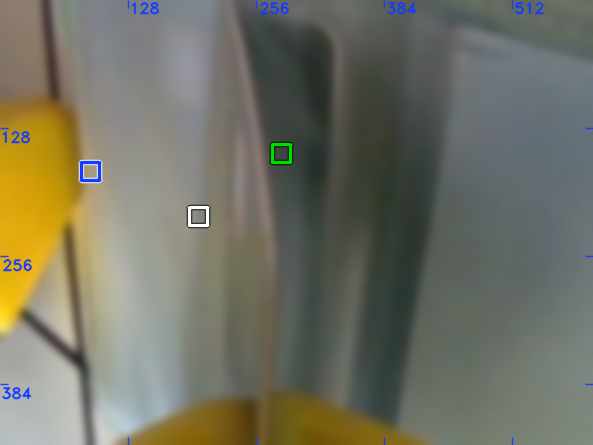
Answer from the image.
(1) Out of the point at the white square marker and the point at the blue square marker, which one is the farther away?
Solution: the point at the blue square marker
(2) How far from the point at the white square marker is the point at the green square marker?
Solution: about 0.025 m
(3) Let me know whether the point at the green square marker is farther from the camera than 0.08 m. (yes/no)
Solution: yes
